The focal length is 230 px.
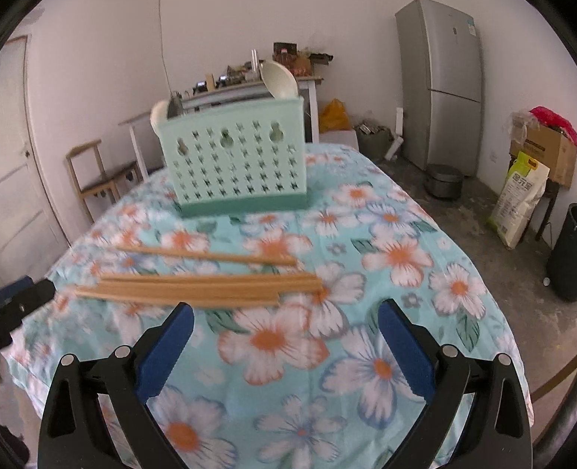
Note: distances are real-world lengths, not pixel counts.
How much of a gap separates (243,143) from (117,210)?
0.289 meters

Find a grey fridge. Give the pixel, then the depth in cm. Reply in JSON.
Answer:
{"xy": [441, 84], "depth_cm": 121.1}

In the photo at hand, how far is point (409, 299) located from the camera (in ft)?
0.509

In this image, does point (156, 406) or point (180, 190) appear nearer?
point (156, 406)

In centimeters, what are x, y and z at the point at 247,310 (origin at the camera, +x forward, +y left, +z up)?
(16.3, 3.0, -5.7)

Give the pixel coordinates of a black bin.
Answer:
(569, 252)

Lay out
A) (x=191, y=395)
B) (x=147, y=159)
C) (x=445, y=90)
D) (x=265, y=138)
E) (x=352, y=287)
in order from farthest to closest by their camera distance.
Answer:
(x=147, y=159) → (x=445, y=90) → (x=265, y=138) → (x=352, y=287) → (x=191, y=395)

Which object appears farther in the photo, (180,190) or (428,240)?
(180,190)

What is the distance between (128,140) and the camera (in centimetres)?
157.7

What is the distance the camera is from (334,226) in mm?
244

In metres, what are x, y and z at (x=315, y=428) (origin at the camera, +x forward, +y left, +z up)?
(0.088, -0.015, -0.102)

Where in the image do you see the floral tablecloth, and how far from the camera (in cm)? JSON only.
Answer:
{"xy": [394, 255], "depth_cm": 19.8}

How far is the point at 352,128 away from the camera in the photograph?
1.917 meters

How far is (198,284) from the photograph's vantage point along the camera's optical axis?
184 millimetres

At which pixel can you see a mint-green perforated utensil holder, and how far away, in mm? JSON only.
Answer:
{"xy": [234, 162], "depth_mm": 263}

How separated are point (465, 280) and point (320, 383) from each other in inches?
6.17

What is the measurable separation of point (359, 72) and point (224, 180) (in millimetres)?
2222

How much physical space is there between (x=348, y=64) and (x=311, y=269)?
2.307 meters

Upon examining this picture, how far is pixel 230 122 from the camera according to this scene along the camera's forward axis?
0.232 meters

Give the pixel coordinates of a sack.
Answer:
(519,200)

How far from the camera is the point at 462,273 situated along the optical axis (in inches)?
6.62

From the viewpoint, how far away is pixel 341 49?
161.4 cm
